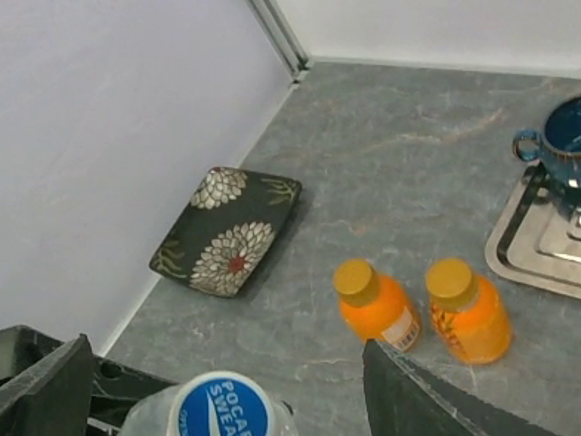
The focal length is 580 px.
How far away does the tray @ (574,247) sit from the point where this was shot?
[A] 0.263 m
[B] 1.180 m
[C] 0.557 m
C
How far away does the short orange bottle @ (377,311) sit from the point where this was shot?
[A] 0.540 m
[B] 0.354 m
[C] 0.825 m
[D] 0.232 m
A
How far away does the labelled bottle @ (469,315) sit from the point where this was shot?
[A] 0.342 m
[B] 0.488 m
B
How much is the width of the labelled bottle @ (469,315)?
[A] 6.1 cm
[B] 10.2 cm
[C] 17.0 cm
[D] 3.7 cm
A
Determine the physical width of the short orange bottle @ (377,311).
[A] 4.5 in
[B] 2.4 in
B
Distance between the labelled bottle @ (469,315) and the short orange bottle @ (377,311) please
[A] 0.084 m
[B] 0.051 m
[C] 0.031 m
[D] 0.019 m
A
